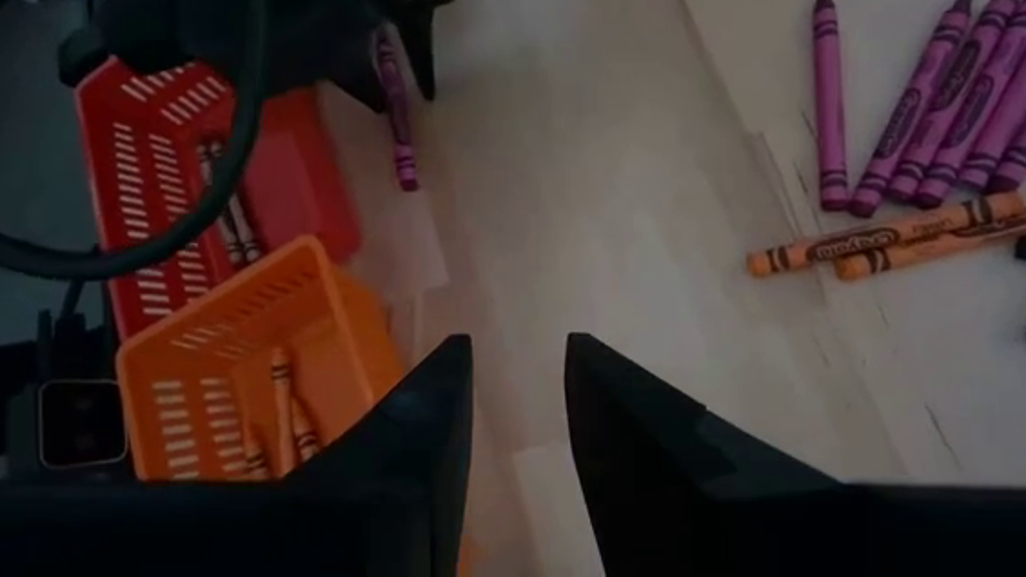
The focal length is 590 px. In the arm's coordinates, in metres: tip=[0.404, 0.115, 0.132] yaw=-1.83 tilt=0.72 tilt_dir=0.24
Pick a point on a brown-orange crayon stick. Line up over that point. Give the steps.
Brown-orange crayon stick: pixel (789, 258)
Where the gripper would land: (625, 383)
Gap right in the picture ≈ 0.063 m
Gap up in the picture ≈ 0.044 m
Picture right, in the arm's axes = (cos(yaw), sin(yaw)) = (cos(-1.83), sin(-1.83)) = (-0.256, -0.967)
Picture up, in the arm's axes = (-sin(yaw), cos(yaw)) = (0.967, -0.256)
Move = gap right * picture right + gap up * picture up = 0.063 * (-0.256, -0.967) + 0.044 * (0.967, -0.256) = (0.026, -0.072) m
New position = tip + move = (0.404, 0.115) + (0.026, -0.072) = (0.430, 0.043) m
Length of the move = sqrt(0.026^2 + (-0.072)^2) = 0.077 m
Lined up before the move (within 0.02 m)? 0.077 >= 0.02, so no
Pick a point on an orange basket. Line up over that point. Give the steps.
Orange basket: pixel (291, 305)
Where the gripper would land: (625, 383)
Gap right in the picture ≈ -0.139 m
Gap up in the picture ≈ 0.035 m
Picture right, in the arm's axes = (cos(yaw), sin(yaw)) = (cos(-1.83), sin(-1.83)) = (-0.256, -0.967)
Picture up, in the arm's axes = (-sin(yaw), cos(yaw)) = (0.967, -0.256)
Move = gap right * picture right + gap up * picture up = -0.139 * (-0.256, -0.967) + 0.035 * (0.967, -0.256) = (0.069, 0.125) m
New position = tip + move = (0.404, 0.115) + (0.069, 0.125) = (0.473, 0.240) m
Length of the move = sqrt(0.069^2 + 0.125^2) = 0.143 m
Lined up before the move (within 0.02 m)? 0.143 >= 0.02, so no
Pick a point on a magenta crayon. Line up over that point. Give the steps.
Magenta crayon: pixel (974, 53)
Where the gripper would land: (625, 383)
Gap right in the picture ≈ 0.130 m
Gap up in the picture ≈ 0.112 m
Picture right, in the arm's axes = (cos(yaw), sin(yaw)) = (cos(-1.83), sin(-1.83)) = (-0.256, -0.967)
Picture up, in the arm's axes = (-sin(yaw), cos(yaw)) = (0.967, -0.256)
Move = gap right * picture right + gap up * picture up = 0.130 * (-0.256, -0.967) + 0.112 * (0.967, -0.256) = (0.075, -0.154) m
New position = tip + move = (0.404, 0.115) + (0.075, -0.154) = (0.479, -0.039) m
Length of the move = sqrt(0.075^2 + (-0.154)^2) = 0.171 m
Lined up before the move (within 0.02 m)? 0.171 >= 0.02, so no
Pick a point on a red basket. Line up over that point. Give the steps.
Red basket: pixel (151, 115)
Where the gripper would land: (625, 383)
Gap right in the picture ≈ -0.242 m
Gap up in the picture ≈ 0.149 m
Picture right, in the arm's axes = (cos(yaw), sin(yaw)) = (cos(-1.83), sin(-1.83)) = (-0.256, -0.967)
Picture up, in the arm's axes = (-sin(yaw), cos(yaw)) = (0.967, -0.256)
Move = gap right * picture right + gap up * picture up = -0.242 * (-0.256, -0.967) + 0.149 * (0.967, -0.256) = (0.206, 0.196) m
New position = tip + move = (0.404, 0.115) + (0.206, 0.196) = (0.610, 0.311) m
Length of the move = sqrt(0.206^2 + 0.196^2) = 0.284 m
Lined up before the move (within 0.02 m)? 0.284 >= 0.02, so no
